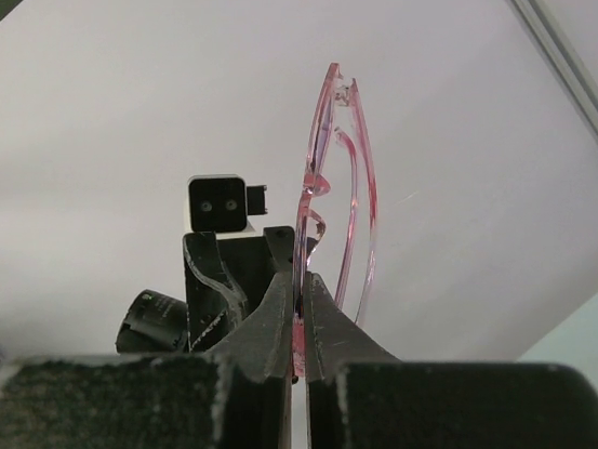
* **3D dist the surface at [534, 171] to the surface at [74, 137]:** 74.7 centimetres
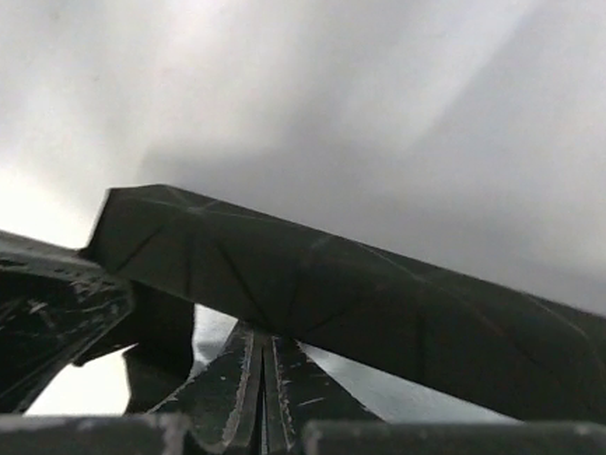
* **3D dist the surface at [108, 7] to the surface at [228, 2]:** 4.1 centimetres
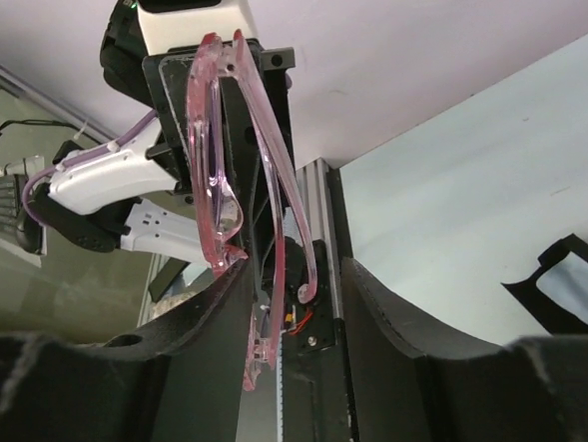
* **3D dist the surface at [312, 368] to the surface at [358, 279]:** 54.0 centimetres
